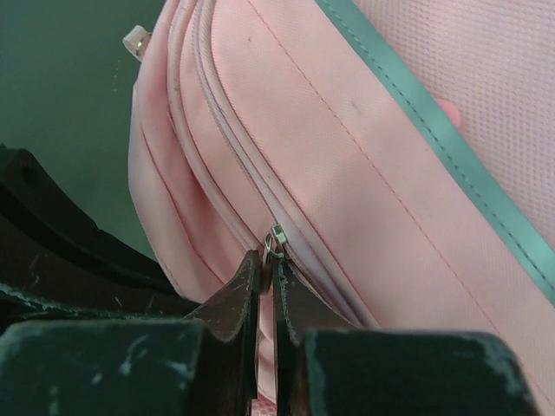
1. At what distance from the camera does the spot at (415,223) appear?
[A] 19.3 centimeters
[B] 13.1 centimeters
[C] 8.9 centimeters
B
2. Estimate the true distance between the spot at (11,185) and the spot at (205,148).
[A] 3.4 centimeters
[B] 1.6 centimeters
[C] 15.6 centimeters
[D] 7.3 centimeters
D
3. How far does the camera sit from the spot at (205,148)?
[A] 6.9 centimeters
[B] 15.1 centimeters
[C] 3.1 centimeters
B
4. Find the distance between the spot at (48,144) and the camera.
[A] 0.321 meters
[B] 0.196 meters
A
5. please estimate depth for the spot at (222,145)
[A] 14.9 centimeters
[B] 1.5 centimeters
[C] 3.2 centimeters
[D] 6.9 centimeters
A
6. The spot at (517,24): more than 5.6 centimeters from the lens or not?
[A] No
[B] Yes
B
